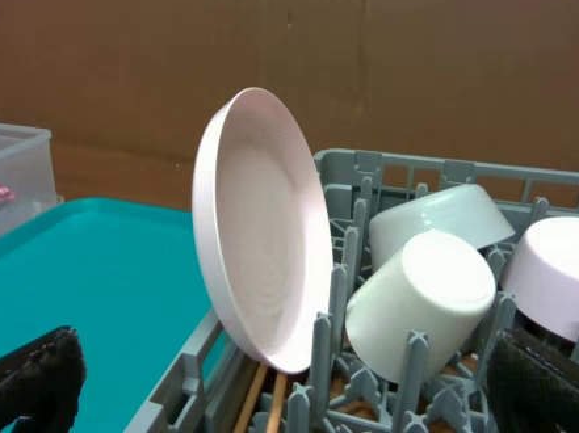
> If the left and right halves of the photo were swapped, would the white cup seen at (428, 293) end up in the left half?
yes
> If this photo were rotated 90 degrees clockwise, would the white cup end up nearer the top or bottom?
bottom
